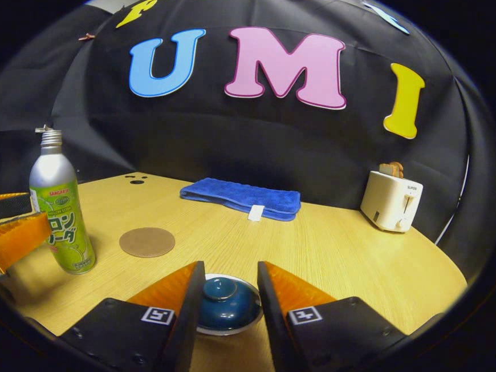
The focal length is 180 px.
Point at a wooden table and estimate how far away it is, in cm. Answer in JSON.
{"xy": [333, 260], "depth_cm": 26.5}
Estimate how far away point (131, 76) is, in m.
0.541
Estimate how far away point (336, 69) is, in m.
0.377
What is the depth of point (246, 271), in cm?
23.8
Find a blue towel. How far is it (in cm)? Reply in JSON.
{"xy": [242, 196], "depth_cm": 54.7}
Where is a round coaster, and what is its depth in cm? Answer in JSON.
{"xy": [147, 241], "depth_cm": 27.4}
